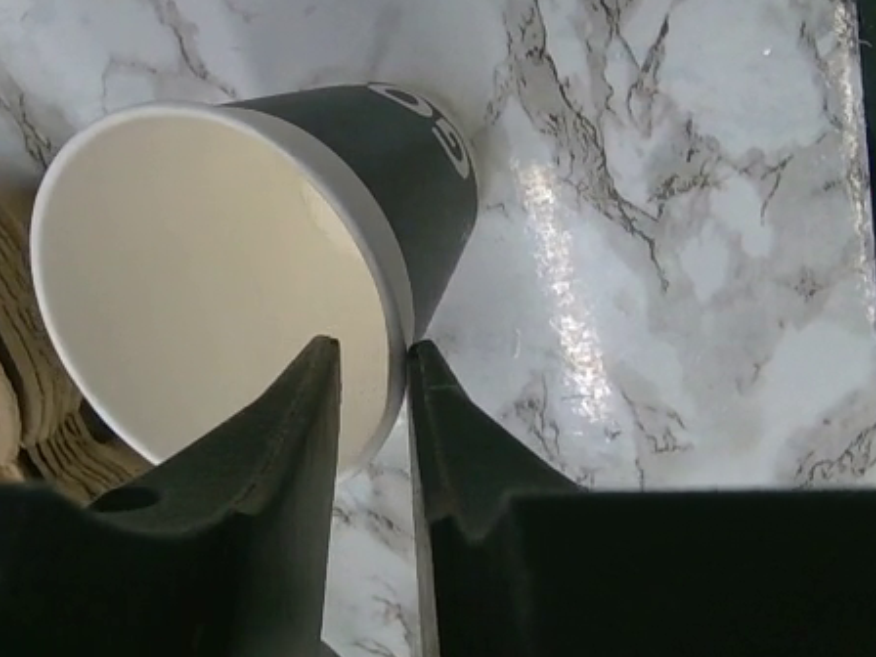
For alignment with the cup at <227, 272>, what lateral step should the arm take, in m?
left by 0.038

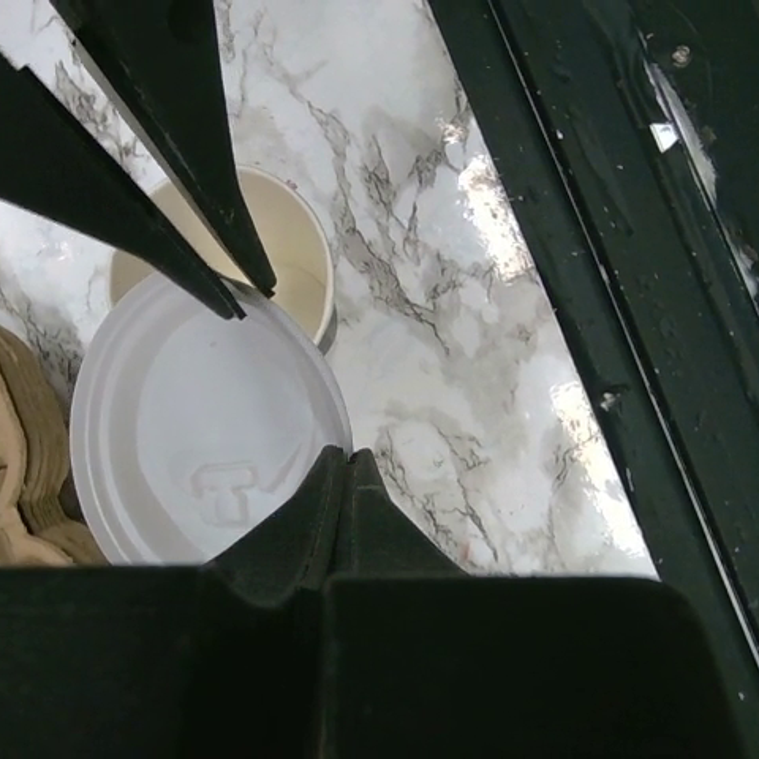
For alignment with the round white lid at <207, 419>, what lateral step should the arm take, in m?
left by 0.039

